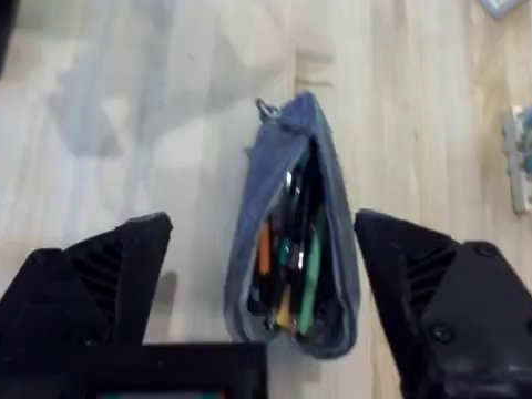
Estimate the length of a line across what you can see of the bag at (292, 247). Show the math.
Physical size ≈ 21.5 cm
Edges: (292, 99), (292, 333)
Size in pixels = 333 − 99 = 234 px
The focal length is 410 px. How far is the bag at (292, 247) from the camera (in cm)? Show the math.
Distance = focal length × physical size ÷ size in pixels = 410 × 21.5 ÷ 234 = 37.7 cm
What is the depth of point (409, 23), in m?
0.495
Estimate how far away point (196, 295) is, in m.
0.375
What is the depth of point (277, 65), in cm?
44.7
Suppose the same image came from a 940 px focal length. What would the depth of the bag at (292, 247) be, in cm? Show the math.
Distance = focal length × physical size ÷ size in pixels = 940 × 21.5 ÷ 234 = 86.4 cm
